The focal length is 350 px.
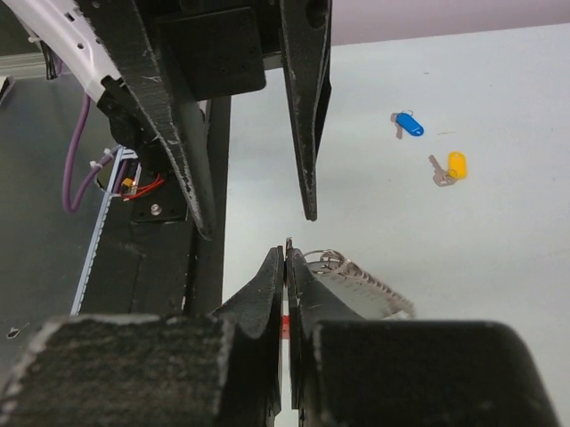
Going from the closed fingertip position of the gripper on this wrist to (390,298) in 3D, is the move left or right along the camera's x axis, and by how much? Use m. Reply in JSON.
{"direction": "right", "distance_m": 0.108}

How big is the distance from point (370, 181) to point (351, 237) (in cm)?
8.9

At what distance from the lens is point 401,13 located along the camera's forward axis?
2.082 ft

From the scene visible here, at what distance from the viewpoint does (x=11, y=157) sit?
527mm

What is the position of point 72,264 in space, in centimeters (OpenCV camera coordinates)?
(-26.1, 5.9, 41.6)

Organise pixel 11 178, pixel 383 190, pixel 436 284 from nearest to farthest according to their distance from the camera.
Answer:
pixel 436 284 → pixel 383 190 → pixel 11 178

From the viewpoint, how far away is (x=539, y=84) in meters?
0.53

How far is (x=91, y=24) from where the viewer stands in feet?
0.38

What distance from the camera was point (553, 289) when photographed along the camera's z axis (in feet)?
1.18

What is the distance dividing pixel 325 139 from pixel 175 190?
0.22 metres

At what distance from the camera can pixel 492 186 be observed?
0.44m

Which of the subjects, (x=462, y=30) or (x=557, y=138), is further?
(x=462, y=30)

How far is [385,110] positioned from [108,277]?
1.443 feet

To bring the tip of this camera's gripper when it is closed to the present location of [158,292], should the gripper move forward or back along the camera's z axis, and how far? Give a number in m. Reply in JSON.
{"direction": "forward", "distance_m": 0.238}

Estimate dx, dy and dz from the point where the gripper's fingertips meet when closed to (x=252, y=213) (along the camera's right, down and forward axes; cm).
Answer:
(-4.5, -1.9, 29.0)

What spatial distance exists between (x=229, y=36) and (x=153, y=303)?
1.026 ft

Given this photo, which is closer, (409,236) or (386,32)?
(409,236)

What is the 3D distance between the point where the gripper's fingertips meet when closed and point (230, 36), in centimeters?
9.9

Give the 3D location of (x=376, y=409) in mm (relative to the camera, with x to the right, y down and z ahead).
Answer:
(7, 17, 29)

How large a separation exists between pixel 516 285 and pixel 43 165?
64.3 cm

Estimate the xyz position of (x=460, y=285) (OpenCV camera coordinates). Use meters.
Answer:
(0.184, 0.074, 0.370)

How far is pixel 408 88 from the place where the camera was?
54.9 cm

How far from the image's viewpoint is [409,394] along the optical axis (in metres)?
0.03

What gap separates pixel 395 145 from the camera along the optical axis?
1.591ft

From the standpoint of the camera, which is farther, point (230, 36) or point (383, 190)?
point (383, 190)

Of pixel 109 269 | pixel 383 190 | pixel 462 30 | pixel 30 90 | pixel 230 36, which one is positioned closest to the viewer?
pixel 230 36

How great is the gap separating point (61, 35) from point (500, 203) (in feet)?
1.69
